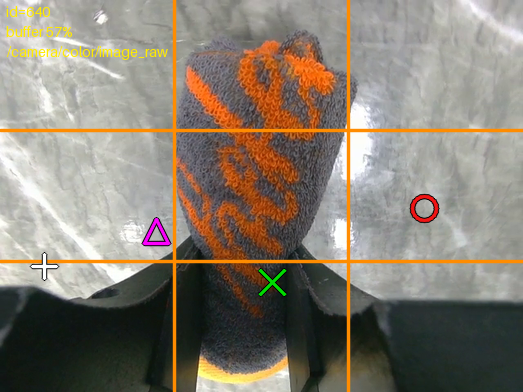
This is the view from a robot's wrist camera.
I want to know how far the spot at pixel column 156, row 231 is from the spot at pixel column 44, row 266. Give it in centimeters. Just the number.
6.6

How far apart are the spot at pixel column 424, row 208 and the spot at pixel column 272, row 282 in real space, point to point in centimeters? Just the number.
8.6

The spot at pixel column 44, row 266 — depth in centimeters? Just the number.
16.7

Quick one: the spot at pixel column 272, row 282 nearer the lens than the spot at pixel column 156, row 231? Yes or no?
yes

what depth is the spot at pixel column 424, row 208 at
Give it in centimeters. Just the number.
14.9

